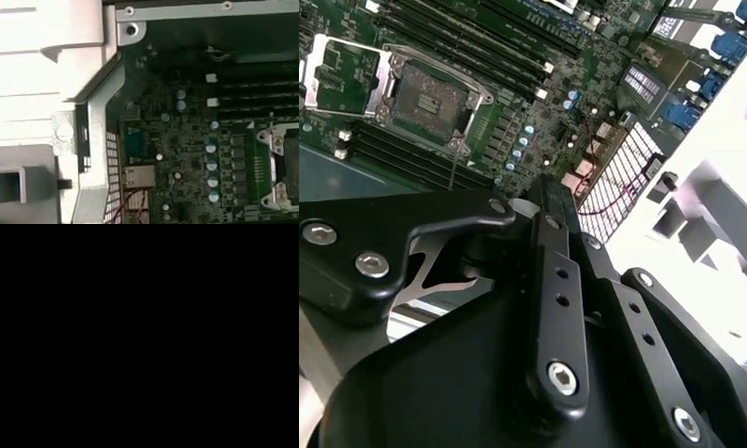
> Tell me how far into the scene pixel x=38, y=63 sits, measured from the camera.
Approx. 0.408 m
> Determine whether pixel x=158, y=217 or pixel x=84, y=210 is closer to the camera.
Pixel x=84, y=210
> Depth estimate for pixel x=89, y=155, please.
Approx. 0.236 m
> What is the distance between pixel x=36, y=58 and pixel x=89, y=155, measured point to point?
Approx. 0.199 m
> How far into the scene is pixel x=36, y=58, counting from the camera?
Approx. 0.409 m
